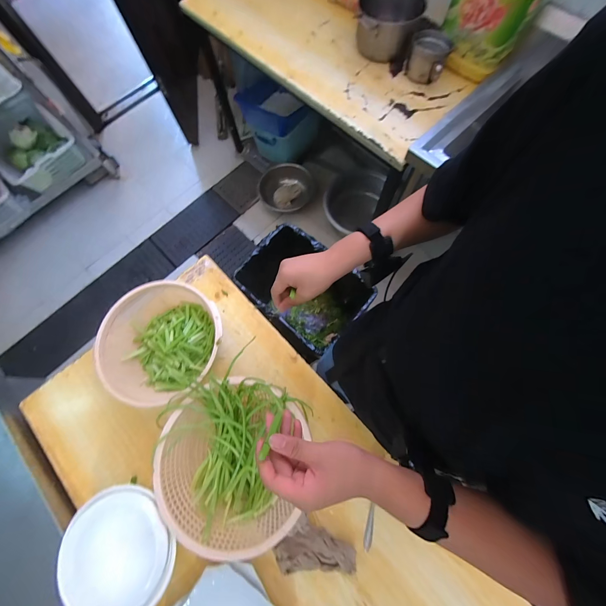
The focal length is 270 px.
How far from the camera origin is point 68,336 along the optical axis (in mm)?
1579

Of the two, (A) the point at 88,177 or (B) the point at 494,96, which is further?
(A) the point at 88,177

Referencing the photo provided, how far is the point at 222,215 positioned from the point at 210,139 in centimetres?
64.8

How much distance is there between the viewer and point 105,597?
0.488m

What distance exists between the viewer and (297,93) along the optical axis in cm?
99.6

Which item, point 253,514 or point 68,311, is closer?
point 253,514

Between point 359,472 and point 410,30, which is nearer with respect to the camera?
point 359,472

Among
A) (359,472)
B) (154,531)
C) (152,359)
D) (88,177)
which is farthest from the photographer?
(88,177)

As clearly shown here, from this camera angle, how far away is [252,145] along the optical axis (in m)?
1.845

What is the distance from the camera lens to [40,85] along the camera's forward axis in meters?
1.364

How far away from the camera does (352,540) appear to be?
1.862 feet

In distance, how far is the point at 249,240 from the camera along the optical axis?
1693mm

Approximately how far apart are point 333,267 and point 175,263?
1.496 m

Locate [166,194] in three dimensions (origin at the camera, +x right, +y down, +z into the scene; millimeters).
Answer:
(-961, -765, 1903)

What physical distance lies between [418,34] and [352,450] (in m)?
1.243

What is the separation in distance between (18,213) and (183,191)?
930mm

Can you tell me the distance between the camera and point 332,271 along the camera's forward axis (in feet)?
1.406

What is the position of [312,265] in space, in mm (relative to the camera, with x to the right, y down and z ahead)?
(16, -59, 426)

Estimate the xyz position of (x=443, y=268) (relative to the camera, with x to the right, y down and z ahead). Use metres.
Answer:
(0.205, -0.050, 0.394)

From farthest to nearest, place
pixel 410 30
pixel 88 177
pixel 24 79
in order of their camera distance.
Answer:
pixel 88 177 > pixel 24 79 > pixel 410 30

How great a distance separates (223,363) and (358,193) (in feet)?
4.575

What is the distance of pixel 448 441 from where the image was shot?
33.7 cm

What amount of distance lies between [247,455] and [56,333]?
5.440 ft
